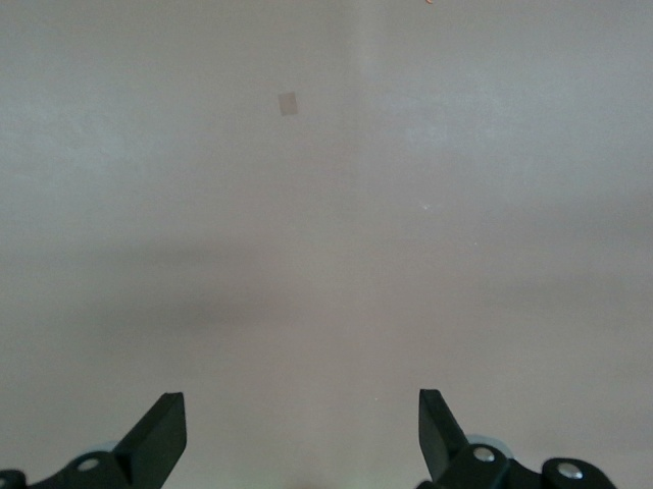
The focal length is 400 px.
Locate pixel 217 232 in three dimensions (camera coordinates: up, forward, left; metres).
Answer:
(0.024, 0.585, 0.165)

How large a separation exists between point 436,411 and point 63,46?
64.8 cm

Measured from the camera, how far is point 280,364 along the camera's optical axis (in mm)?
631

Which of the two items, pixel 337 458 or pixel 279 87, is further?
pixel 337 458

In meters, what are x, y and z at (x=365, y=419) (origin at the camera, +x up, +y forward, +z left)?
(-0.283, 0.655, -0.060)

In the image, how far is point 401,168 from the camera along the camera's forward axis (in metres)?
0.569

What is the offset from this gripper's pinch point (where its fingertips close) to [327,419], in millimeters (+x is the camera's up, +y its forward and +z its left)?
(-221, 489, -6)

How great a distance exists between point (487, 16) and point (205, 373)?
2.186 feet

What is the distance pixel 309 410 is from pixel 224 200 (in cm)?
36.5

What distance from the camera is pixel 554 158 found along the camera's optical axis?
0.568 meters

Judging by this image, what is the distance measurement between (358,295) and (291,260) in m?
0.117

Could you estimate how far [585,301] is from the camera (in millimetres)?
616

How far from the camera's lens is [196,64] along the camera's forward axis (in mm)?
535

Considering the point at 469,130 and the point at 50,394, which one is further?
the point at 50,394

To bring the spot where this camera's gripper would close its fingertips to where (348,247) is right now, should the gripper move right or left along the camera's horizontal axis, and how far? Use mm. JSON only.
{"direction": "right", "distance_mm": 38}

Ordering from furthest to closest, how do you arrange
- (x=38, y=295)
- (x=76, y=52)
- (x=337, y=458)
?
(x=337, y=458) > (x=38, y=295) > (x=76, y=52)

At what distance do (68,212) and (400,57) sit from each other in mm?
524

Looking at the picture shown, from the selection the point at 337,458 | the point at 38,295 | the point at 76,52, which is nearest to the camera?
the point at 76,52

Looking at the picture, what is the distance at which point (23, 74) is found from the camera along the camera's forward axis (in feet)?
1.754

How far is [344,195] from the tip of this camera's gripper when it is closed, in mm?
436

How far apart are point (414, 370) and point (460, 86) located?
1.426ft

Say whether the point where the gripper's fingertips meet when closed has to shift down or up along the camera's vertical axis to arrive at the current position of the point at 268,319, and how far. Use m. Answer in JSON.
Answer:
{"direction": "down", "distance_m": 0.047}

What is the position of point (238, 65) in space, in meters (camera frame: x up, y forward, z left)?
(0.250, 0.536, 0.125)

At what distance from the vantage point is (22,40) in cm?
52.6

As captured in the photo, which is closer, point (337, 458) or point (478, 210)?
point (478, 210)

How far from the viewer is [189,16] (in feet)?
1.714

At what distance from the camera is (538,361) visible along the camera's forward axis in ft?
2.089
